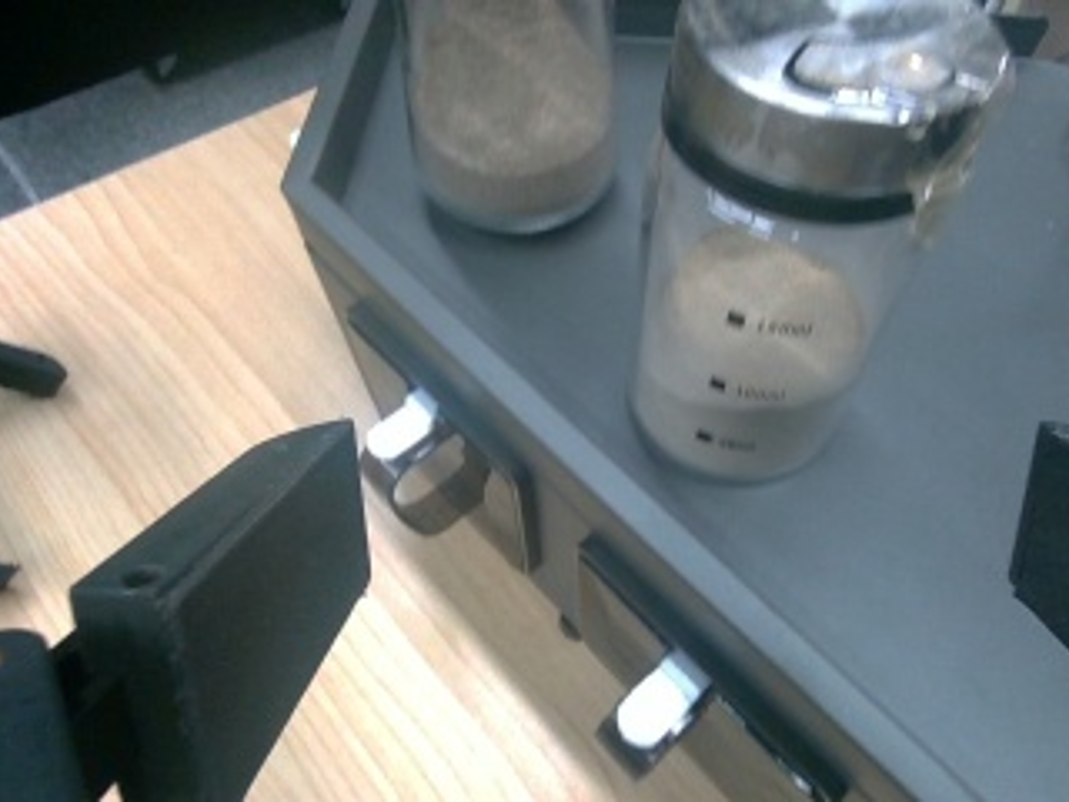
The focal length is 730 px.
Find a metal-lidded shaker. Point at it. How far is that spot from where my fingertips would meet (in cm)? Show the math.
Where the fingertips would meet: at (680, 456), depth ~ 11.2 cm
Metal-lidded shaker: at (786, 252), depth ~ 12.3 cm
Ahead = object depth - fingertip depth = 12.3 - 11.2 = 1.1 cm
Right of the fingertips ~ 1.9 cm
Down from the fingertips ~ -3.4 cm
Total distance = sqrt(ahead**2 + right**2 + down**2) = sqrt(1.1**2 + 1.9**2 + (-3.4)**2) = 4.0 cm
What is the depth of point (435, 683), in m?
0.26
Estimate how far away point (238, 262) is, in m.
0.38
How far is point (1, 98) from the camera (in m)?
1.19
